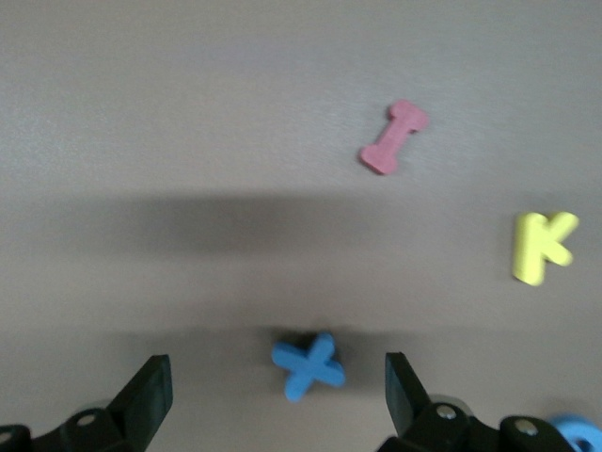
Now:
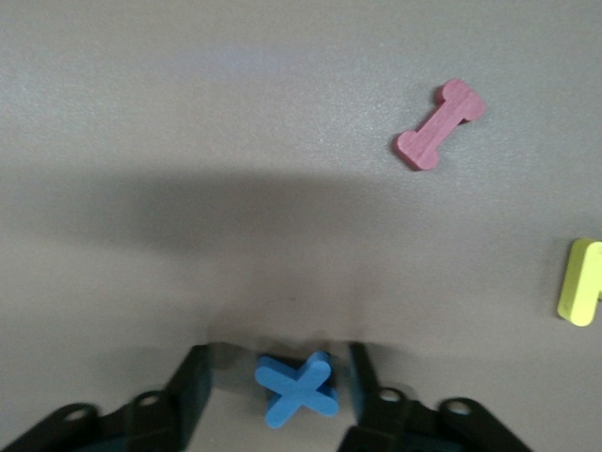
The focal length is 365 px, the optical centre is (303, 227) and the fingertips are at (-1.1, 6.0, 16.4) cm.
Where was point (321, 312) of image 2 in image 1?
[319, 299]
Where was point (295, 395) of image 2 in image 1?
[307, 371]
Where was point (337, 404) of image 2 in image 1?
[342, 375]
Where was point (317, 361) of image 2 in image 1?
[322, 340]
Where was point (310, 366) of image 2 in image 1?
[316, 346]
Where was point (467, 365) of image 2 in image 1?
[449, 330]
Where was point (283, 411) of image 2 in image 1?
[298, 386]
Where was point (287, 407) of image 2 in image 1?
[301, 382]
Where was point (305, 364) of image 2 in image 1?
[312, 344]
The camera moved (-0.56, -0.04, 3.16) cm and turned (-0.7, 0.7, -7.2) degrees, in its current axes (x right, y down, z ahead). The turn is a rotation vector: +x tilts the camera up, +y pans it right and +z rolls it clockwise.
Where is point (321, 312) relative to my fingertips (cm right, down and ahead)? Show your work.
Same point in image 1: (319, 299)
Lens distortion: small
Without the rotation = (319, 299) rotated by (0.7, -0.7, 7.2) degrees = (306, 296)
Parallax in y = 296 - 312 = -16 px
Pixels from centre = 296 - 227 = 69 px
Depth = (focal length * move down - pixels from centre * move ahead) / parallax = (365 * (-0.04) - 69 * 3.16) / (-16) = (-14.6 - 218.04) / (-16) = -232.64 / (-16) = 14.5 cm
Right of the camera = (x - centre x) * depth / focal length = (321 - 303) * 14.5 / 365 = 0.7 cm
Down from the camera = (y - centre y) * depth / focal length = (312 - 227) * 14.5 / 365 = 3.4 cm
From the fingertips = (right, down, depth) - fingertips = (0.7, 3.4, 14.5) - (-1.1, 6.0, 16.4) = (1.8, -2.6, -1.9) cm
Would the fingertips close on that exact spot? no
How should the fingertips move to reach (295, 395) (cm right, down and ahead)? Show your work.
Same point in image 1: (307, 371)
Lens distortion: small
Without the rotation = (307, 371) rotated by (0.7, -0.7, 7.2) degrees = (285, 365)
Parallax in y = 365 - 395 = -30 px
Pixels from centre = 365 - 227 = 138 px
Depth = (focal length * move down - pixels from centre * move ahead) / parallax = (365 * (-0.04) - 138 * 3.16) / (-30) = (-14.6 - 436.08) / (-30) = -450.68 / (-30) = 15.0 cm
Right of the camera = (x - centre x) * depth / focal length = (295 - 303) * 15.0 / 365 = -0.3 cm
Down from the camera = (y - centre y) * depth / focal length = (395 - 227) * 15.0 / 365 = 6.9 cm
From the fingertips = (right, down, depth) - fingertips = (-0.3, 6.9, 15.0) - (-1.1, 6.0, 16.4) = (0.8, 0.9, -1.4) cm
Would the fingertips close on that exact spot? yes
